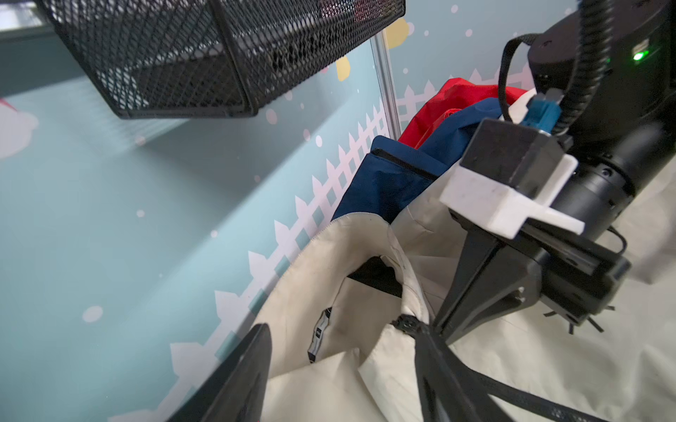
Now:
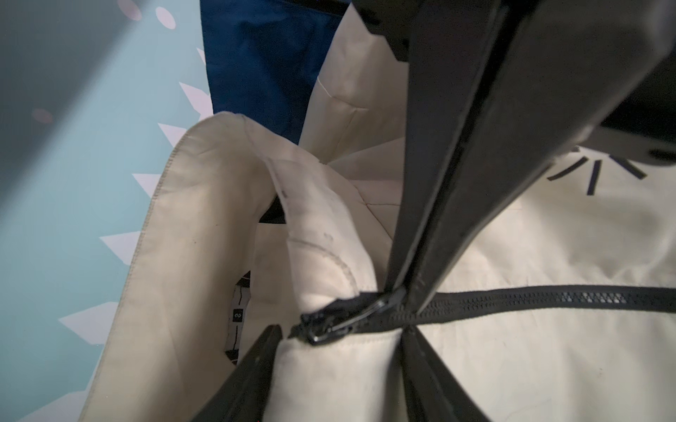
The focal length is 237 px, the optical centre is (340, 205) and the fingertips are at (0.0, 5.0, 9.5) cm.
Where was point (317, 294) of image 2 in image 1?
[409, 309]
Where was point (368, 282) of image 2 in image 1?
[426, 319]
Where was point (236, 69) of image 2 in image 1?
[364, 188]
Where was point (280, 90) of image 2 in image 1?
[378, 203]
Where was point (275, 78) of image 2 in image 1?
[380, 197]
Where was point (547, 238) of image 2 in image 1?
[546, 360]
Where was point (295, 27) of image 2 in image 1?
[403, 178]
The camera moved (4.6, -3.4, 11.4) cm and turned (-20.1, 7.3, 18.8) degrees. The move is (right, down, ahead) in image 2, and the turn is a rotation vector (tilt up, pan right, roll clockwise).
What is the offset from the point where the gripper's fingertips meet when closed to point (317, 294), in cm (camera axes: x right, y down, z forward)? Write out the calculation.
Match in image 1: (409, 309)
Lens distortion: small, but non-square pixels can throw off triangulation
Depth ≈ 7.7 cm
Right of the camera ≈ -0.8 cm
Down from the camera ≈ 2.7 cm
Offset = (right, down, depth) - fingertips = (-0.8, 2.7, 7.7) - (0.0, 5.0, 9.5) = (-0.8, -2.3, -1.8) cm
Is that point where the fingertips would close? no
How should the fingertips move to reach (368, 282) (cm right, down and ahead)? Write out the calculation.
Match in image 1: (426, 319)
Lens distortion: small, but non-square pixels can throw off triangulation
Depth ≈ 8.6 cm
Right of the camera ≈ 1.0 cm
Down from the camera ≈ 2.6 cm
Offset = (right, down, depth) - fingertips = (1.0, 2.6, 8.6) - (0.0, 5.0, 9.5) = (1.0, -2.4, -0.9) cm
Is that point where the fingertips would close? no
